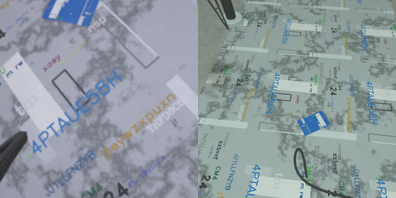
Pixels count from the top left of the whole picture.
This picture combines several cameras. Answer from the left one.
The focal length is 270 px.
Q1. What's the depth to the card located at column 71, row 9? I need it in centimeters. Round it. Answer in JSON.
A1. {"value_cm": 42}

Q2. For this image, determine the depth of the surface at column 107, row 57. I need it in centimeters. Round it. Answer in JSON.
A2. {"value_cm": 39}

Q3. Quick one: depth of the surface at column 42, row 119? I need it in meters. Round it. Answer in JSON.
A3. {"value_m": 0.39}

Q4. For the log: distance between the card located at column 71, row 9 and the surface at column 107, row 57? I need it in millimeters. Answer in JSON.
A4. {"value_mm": 107}

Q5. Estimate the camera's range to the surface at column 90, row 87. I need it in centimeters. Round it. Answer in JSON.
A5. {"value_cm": 38}

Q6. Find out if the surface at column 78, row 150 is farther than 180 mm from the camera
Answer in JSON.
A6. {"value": true}

